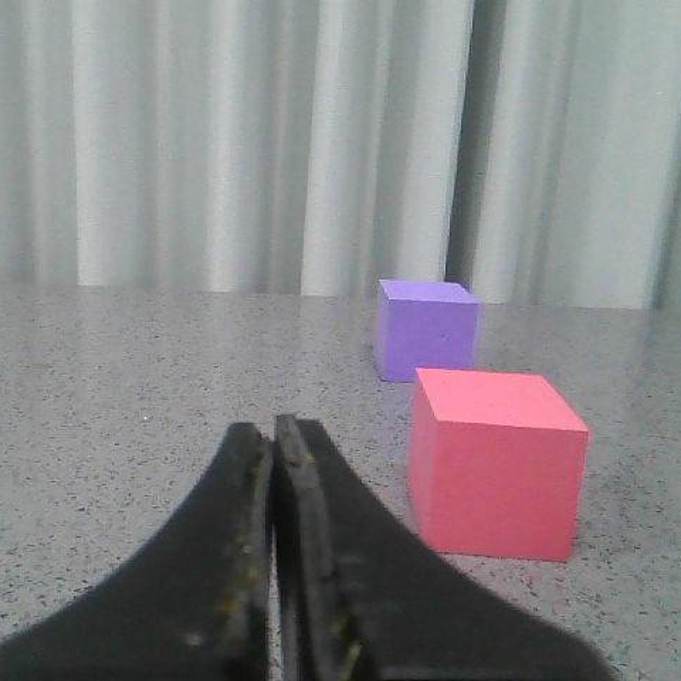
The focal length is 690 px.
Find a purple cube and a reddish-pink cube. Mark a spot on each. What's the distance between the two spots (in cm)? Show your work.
Purple cube: at (426, 318), depth: about 47.6 cm
Reddish-pink cube: at (498, 446), depth: about 28.3 cm
Difference in the image plane: about 5.1 cm
Depth difference = 47.6 - 28.3 = 19.3 cm
Straight-line distance = sqrt(difference in the image plane^2 + depth difference^2) = sqrt(5.1^2 + 19.3^2) = 20.0 cm
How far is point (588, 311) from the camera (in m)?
0.701
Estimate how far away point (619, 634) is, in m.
0.254
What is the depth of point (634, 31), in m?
0.659
